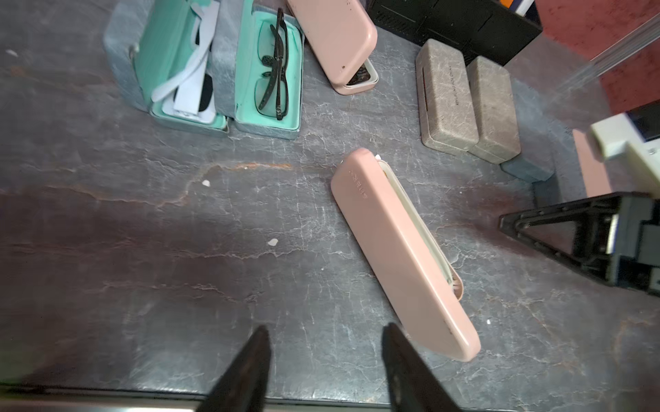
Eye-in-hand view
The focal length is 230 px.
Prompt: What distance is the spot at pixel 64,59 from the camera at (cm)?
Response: 21.0 cm

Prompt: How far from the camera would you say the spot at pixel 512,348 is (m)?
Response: 0.261 m

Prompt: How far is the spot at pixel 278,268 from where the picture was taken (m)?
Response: 0.211 m

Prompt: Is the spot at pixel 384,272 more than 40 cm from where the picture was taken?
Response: no

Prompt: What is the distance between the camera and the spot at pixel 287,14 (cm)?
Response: 31.6 cm

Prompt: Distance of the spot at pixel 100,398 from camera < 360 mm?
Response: yes

